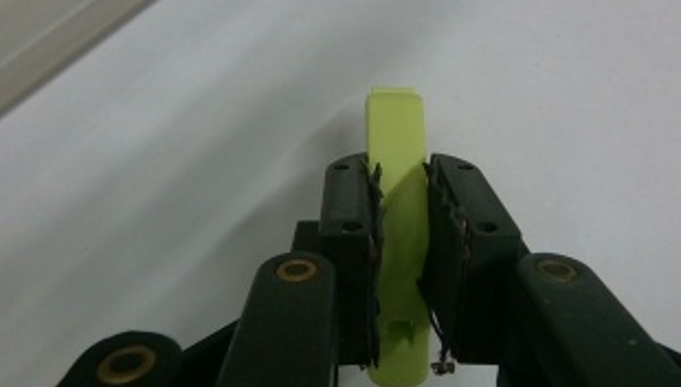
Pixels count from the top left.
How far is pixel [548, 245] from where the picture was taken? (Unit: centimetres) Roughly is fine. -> About 13 centimetres from the camera.
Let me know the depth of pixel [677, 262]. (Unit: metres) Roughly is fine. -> 0.13 metres.
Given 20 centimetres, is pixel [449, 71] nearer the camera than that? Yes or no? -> yes
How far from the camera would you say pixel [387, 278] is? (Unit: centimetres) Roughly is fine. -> Approximately 9 centimetres.
